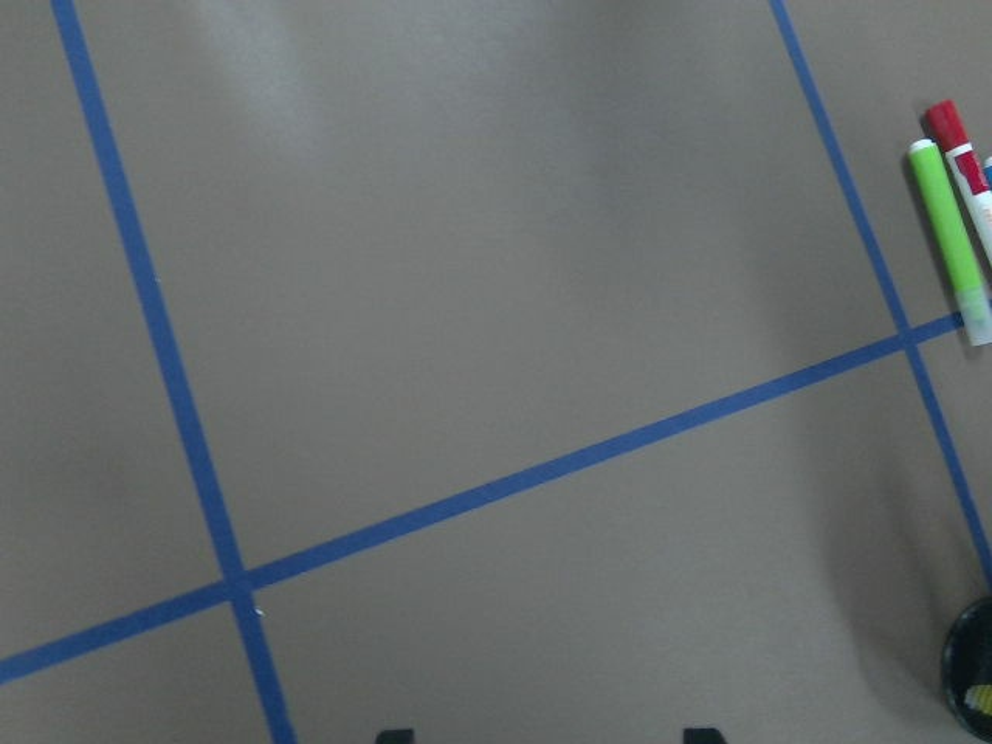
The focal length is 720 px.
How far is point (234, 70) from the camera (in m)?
0.365
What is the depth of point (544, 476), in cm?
37.4
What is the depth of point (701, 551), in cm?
38.8
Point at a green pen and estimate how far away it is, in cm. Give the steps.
Location: (924, 155)
Endpoints: (920, 140), (987, 343)
Size in the image = √((987 - 920)² + (343 - 140)²) = 214 px
True size ≈ 13.3 cm
Distance = focal length × true size / size in the image = 720 × 13.3 / 214 = 44.7 cm
